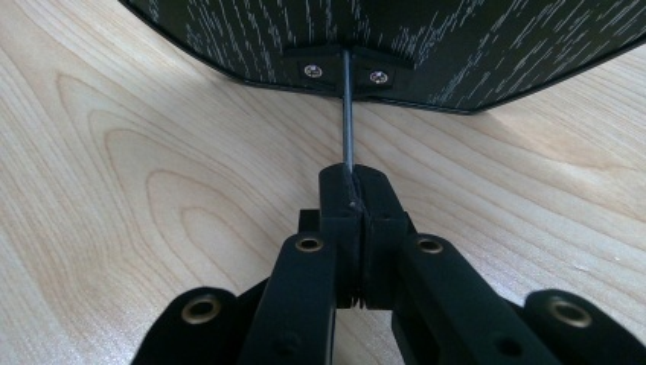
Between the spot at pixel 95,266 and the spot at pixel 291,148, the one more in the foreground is the spot at pixel 95,266.
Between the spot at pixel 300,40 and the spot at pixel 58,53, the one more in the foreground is the spot at pixel 300,40.
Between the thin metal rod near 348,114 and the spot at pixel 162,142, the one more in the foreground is the thin metal rod near 348,114.
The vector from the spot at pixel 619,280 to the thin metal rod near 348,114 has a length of 101 millimeters.
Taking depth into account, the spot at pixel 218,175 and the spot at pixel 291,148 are 29 millimeters apart.
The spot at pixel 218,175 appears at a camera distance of 122 millimeters.
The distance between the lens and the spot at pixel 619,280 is 104 millimeters.
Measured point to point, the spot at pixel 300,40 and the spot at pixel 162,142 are 71 millimeters apart.
